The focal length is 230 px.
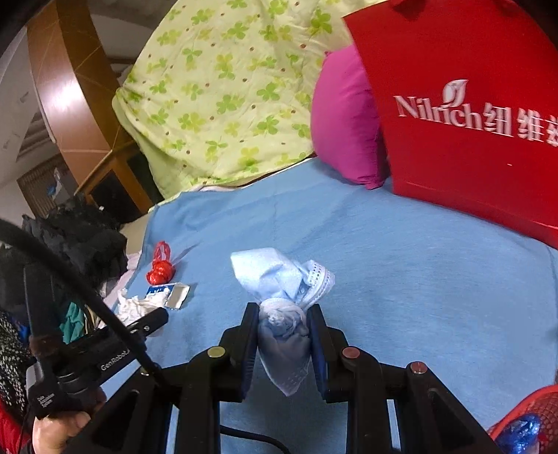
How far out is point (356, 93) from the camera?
375 mm

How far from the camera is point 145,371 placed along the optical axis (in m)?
0.056

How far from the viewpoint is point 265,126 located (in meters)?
0.908

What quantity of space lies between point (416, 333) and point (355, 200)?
0.284 meters

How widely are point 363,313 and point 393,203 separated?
0.726 feet

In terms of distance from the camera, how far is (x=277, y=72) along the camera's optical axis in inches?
32.66

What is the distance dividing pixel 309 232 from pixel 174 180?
3.200 ft

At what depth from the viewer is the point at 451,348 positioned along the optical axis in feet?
0.494

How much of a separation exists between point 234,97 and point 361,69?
0.717 m

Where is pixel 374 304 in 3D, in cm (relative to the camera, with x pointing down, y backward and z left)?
(8.6, -23.1, -10.8)

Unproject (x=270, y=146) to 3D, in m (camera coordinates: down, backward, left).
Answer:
(-0.329, -0.883, 0.035)

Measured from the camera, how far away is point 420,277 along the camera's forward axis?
229 millimetres

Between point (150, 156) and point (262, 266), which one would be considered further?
point (150, 156)

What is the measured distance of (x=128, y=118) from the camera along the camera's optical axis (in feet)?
2.887

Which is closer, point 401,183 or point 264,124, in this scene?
point 401,183

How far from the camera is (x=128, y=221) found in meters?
1.047

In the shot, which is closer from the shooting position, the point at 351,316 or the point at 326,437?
the point at 326,437

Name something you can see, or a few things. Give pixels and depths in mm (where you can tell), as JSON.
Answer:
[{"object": "blue face mask", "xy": [282, 284], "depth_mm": 114}, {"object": "red basket", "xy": [543, 413]}]
